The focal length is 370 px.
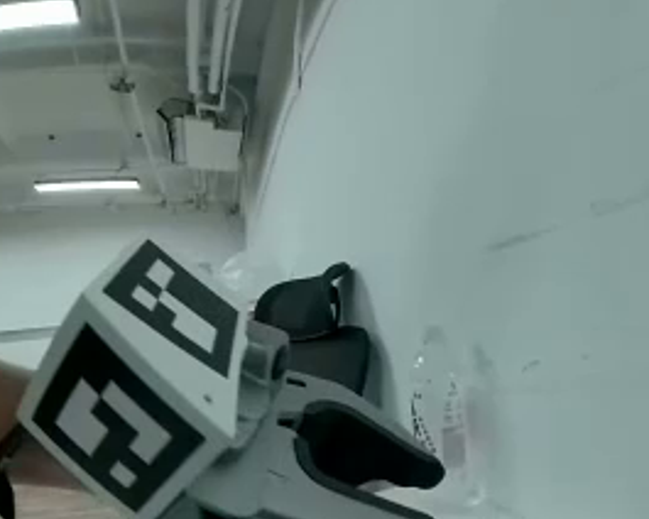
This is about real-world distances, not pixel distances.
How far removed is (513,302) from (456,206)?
0.163 meters

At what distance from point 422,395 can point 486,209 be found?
226mm

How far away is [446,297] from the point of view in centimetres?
46.6

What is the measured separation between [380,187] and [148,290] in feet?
2.022

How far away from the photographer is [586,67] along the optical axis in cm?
27.0

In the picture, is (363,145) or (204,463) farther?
(363,145)

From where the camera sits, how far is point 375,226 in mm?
730

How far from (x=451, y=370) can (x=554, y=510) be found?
208 mm

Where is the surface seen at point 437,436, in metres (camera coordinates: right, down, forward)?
(0.115, 0.193, 0.363)

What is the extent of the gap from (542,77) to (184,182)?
195.38 inches

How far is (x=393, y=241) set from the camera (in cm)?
64.8

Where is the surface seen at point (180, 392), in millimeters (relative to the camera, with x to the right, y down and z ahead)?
(-46, 38, 115)

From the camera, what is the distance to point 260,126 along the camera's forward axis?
10.981 ft

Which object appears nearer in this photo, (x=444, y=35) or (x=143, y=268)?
(x=143, y=268)

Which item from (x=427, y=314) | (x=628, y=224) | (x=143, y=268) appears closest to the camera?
(x=143, y=268)

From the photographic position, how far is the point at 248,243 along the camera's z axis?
184.35 inches

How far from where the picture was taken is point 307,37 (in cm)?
166.5

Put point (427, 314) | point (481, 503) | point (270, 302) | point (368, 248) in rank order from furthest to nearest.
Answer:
point (270, 302) > point (368, 248) > point (427, 314) > point (481, 503)

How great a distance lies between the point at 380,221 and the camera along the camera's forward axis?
27.65 inches

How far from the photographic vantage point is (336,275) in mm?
823

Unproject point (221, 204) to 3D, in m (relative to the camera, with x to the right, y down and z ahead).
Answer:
(-1.416, -0.765, 5.528)

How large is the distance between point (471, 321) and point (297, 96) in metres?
1.601

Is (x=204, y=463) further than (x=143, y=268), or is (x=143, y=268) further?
(x=143, y=268)
